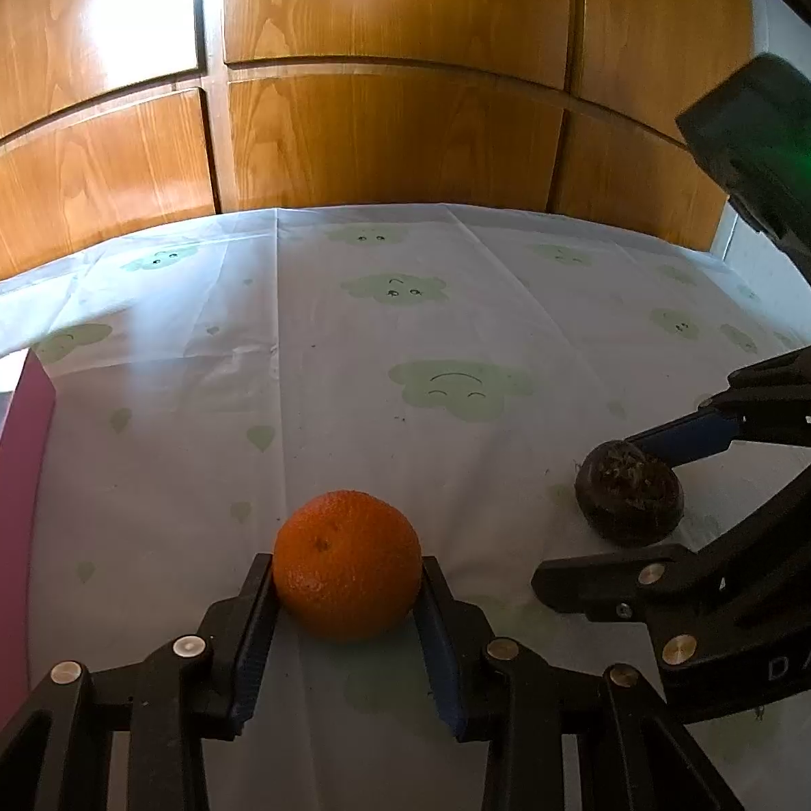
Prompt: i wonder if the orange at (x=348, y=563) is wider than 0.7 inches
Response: Yes.

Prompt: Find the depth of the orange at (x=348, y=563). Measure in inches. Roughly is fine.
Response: Roughly 4 inches from the viewpoint.

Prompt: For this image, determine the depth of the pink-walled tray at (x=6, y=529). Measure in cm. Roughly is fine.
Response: Maybe 11 centimeters.

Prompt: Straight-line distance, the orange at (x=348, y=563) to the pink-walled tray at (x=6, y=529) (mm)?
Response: 114 millimeters

